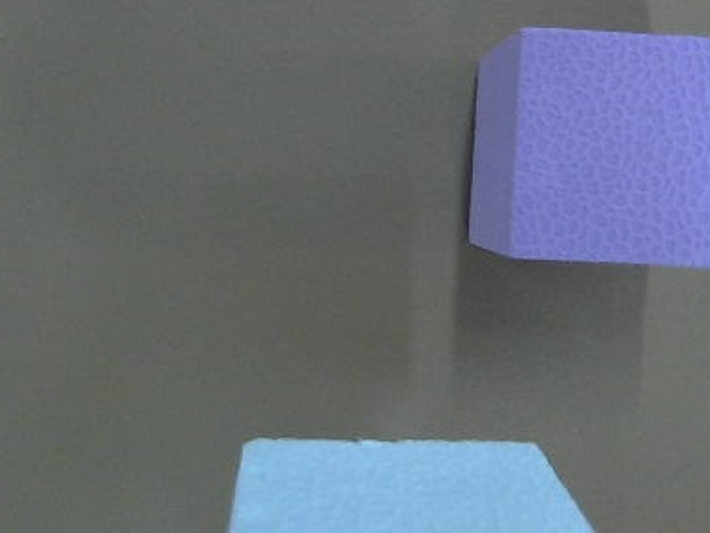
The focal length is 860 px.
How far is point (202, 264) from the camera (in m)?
0.280
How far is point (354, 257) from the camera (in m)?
0.282
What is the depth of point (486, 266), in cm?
28.3
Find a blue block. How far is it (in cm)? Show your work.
Position in the image: (335, 517)
Edges: (232, 516), (582, 516)
Span in pixels = 582 - 232 = 350 px
Physical span ≈ 4.6 cm
Distance from the camera = focal length × physical span / span in pixels = 860 × 4.6 / 350 = 11.3 cm
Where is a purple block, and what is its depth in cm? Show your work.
Position in the image: (608, 133)
Edges: (603, 260), (616, 33)
Span in pixels = √((616 - 603)² + (260 - 33)²) = 227 px
Physical span ≈ 5.9 cm
Distance from the camera = focal length × physical span / span in pixels = 860 × 5.9 / 227 = 22.4 cm
